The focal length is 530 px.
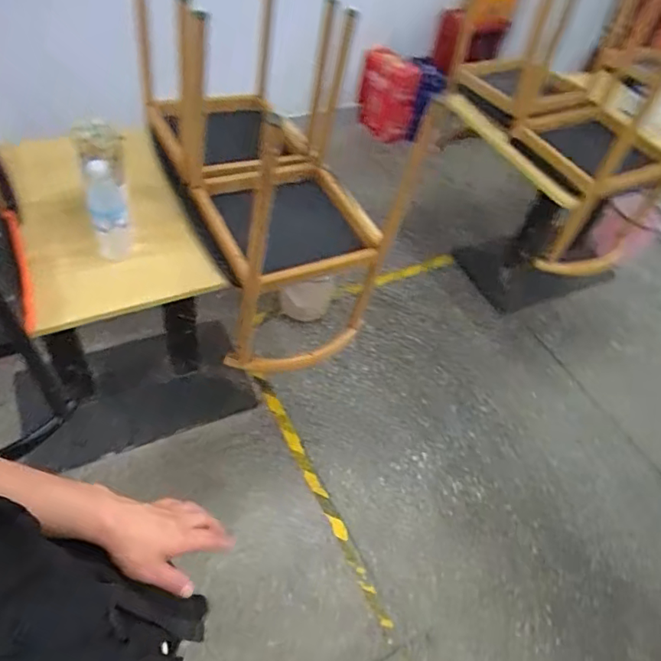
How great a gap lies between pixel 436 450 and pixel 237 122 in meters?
1.141

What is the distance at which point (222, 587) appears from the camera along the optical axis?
136.8cm

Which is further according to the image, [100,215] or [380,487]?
[380,487]

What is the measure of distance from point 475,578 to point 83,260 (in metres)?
1.292

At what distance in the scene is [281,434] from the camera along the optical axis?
1.641 meters

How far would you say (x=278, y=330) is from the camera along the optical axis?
1.823 meters

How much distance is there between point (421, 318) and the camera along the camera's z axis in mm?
2033

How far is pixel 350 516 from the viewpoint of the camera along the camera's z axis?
1.526 metres

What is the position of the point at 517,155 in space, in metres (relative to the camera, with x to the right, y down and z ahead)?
(0.538, -0.502, 1.524)

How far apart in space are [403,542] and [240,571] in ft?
1.501

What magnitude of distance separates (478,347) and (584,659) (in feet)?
3.297

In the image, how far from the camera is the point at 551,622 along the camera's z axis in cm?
142.0

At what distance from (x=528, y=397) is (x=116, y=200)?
1.486 meters

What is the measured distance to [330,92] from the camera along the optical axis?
1216 millimetres

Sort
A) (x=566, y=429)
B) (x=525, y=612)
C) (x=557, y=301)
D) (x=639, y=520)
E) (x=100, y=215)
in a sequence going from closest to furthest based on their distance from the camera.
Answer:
(x=100, y=215), (x=525, y=612), (x=639, y=520), (x=566, y=429), (x=557, y=301)

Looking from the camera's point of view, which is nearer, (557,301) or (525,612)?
(525,612)

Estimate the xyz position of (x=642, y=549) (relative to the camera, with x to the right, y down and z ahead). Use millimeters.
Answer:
(929, 653, 1581)

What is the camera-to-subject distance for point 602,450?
5.868 ft

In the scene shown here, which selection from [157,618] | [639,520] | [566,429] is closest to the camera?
[157,618]

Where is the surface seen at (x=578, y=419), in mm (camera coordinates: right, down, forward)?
(874, 314, 1866)

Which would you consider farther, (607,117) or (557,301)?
(557,301)

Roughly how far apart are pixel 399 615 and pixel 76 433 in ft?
3.333

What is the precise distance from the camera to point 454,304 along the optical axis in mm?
2106
